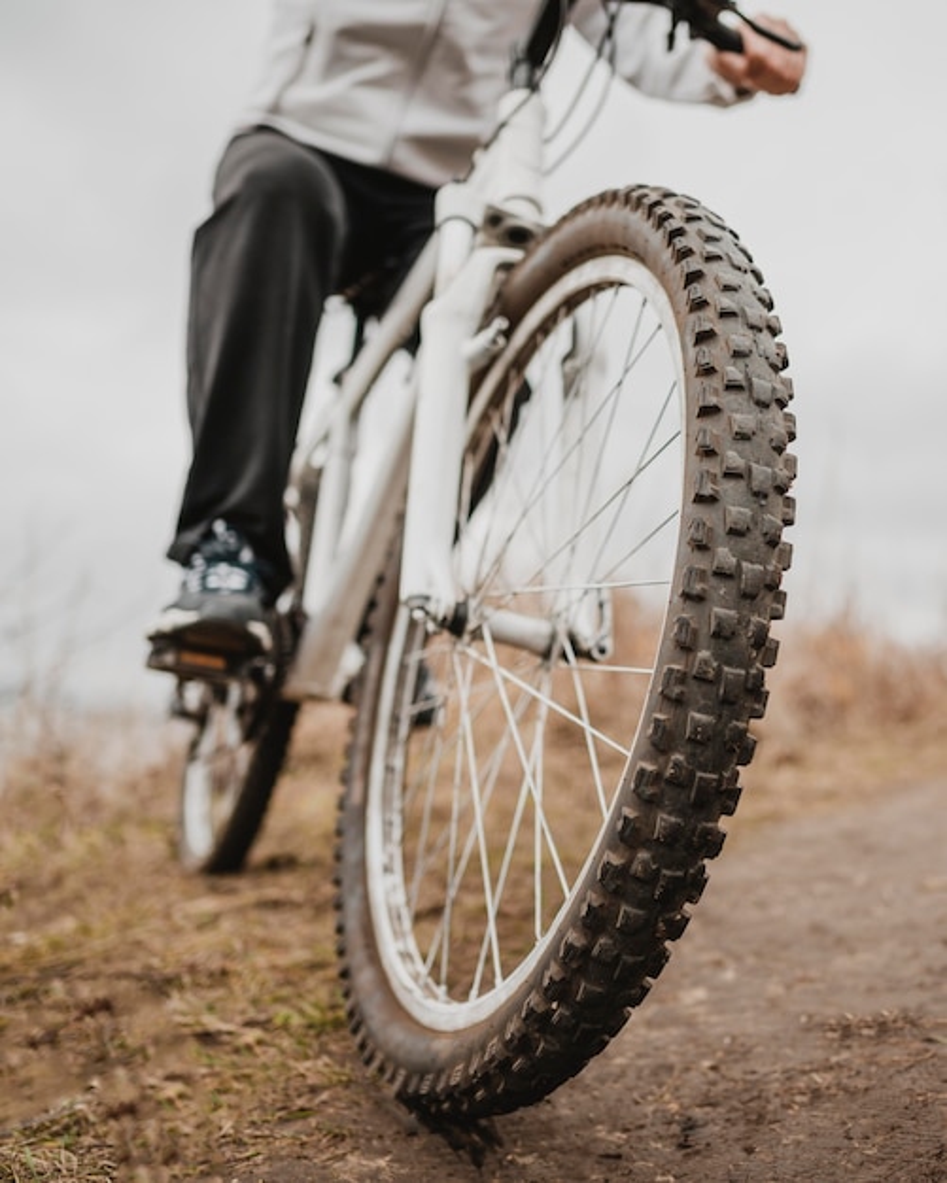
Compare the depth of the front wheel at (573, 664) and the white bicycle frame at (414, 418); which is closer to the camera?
the front wheel
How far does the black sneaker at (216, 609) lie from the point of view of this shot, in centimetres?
around 150.9 cm
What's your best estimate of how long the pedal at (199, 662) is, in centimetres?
around 10.2 cm
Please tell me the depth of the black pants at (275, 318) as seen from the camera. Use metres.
around 1.558 m
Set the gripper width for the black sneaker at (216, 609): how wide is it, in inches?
around 3.6 in
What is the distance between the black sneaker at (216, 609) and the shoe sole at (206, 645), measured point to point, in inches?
around 2.5 in
